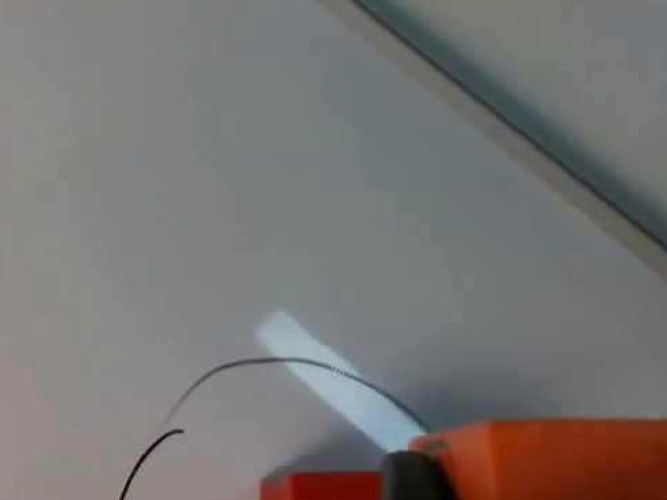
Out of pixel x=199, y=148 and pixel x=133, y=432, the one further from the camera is pixel x=199, y=148.
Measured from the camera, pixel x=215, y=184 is 31.3 cm away.
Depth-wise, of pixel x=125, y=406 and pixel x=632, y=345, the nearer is pixel x=125, y=406.
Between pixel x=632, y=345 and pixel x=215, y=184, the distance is 16.9 cm.
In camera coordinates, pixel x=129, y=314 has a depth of 28.8 cm.
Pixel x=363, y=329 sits 30.4 cm from the camera.
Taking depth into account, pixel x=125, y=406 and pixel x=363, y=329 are 8.8 cm apart.
